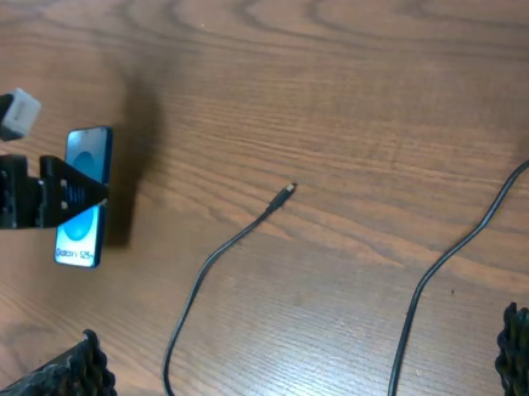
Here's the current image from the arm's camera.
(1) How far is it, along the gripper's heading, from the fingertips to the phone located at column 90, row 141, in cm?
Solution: 35.5 centimeters
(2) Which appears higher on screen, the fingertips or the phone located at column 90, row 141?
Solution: the phone located at column 90, row 141
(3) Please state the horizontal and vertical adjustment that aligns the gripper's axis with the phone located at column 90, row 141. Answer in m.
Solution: 0.223 meters to the left, 0.033 meters down
